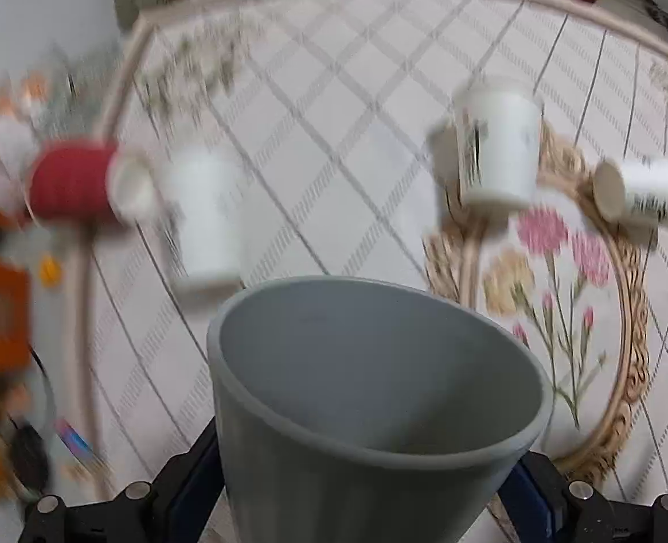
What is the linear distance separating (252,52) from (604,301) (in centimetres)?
40.5

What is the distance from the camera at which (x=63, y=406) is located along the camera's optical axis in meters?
0.263

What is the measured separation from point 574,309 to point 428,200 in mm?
147

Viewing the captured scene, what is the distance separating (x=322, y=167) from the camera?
10.76 inches

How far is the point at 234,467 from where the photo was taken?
2.57 inches

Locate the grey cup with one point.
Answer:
[372, 437]

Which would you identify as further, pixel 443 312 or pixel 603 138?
pixel 603 138

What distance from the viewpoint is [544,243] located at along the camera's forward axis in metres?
0.245

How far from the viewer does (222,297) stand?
0.862ft

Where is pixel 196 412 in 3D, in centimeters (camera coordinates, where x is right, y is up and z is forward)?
(-11.0, -10.7, 24.6)

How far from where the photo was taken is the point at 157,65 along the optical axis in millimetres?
324

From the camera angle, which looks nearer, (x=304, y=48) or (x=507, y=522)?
(x=507, y=522)

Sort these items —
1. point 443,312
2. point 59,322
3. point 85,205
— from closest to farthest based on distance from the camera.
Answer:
point 443,312, point 85,205, point 59,322

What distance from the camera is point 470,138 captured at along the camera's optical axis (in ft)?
0.714

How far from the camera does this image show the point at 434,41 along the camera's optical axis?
29.3cm

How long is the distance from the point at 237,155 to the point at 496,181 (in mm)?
205

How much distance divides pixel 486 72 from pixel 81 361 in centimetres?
47.3

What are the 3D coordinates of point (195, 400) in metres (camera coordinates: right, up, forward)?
(-0.111, -0.097, 0.248)
